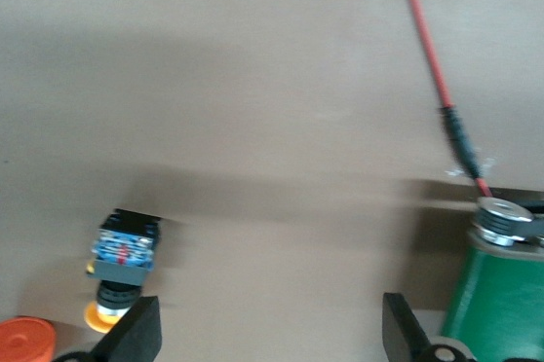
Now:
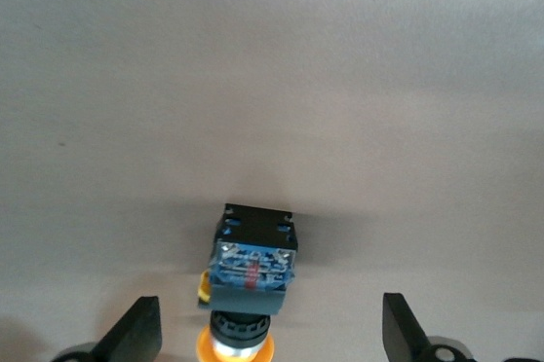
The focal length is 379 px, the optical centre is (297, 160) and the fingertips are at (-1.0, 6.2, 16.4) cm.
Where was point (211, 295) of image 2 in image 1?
[94, 267]
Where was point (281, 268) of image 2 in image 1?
[141, 250]
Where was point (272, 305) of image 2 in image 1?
[135, 277]
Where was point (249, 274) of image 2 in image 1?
[119, 253]
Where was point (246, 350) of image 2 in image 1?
[119, 311]
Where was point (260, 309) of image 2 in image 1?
[127, 280]
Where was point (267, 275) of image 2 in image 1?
[132, 255]
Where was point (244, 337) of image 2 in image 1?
[117, 300]
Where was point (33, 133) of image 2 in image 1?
out of view
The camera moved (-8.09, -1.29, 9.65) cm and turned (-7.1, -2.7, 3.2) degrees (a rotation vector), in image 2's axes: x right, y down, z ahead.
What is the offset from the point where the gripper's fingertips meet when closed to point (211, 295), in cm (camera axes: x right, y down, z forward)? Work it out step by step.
Match in image 1: (94, 267)
Lens distortion: small
Without the rotation = (94, 267) rotated by (7.1, 2.7, -3.2) degrees = (126, 226)
Shift in x = 126 − 211 = -85 px
Pixels from centre = 126 − 297 = -171 px
Depth = (focal length × move right − pixels from centre × move ahead) / shift = (379 × (-8.09) − (-171) × 9.65) / (-85) = (-3066.11 − (-1650.15)) / (-85) = -1415.96 / (-85) = 16.7 cm
Right of the camera = (x − centre x) × depth / focal length = (211 − 297) × 16.7 / 379 = -3.8 cm
Down from the camera = (y − centre y) × depth / focal length = (295 − 160) × 16.7 / 379 = 5.9 cm
From the fingertips = (right, down, depth) − fingertips = (-3.8, 5.9, 16.7) − (-1.0, 6.2, 16.4) = (-2.8, -0.3, 0.3) cm
Between the fingers? maybe
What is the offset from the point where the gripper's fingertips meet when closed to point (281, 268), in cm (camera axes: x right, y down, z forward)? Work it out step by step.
Match in image 1: (141, 250)
Lens distortion: small
Without the rotation = (141, 250) rotated by (7.1, 2.7, -3.2) degrees = (168, 208)
Shift in x = 168 − 281 = -113 px
Pixels from centre = 168 − 297 = -129 px
Depth = (focal length × move right − pixels from centre × move ahead) / shift = (379 × (-8.09) − (-129) × 9.65) / (-113) = (-3066.11 − (-1244.85)) / (-113) = -1821.26 / (-113) = 16.1 cm
Right of the camera = (x − centre x) × depth / focal length = (281 − 297) × 16.1 / 379 = -0.7 cm
Down from the camera = (y − centre y) × depth / focal length = (268 − 160) × 16.1 / 379 = 4.6 cm
From the fingertips = (right, down, depth) − fingertips = (-0.7, 4.6, 16.1) − (-1.0, 6.2, 16.4) = (0.3, -1.6, -0.3) cm
Between the fingers? maybe
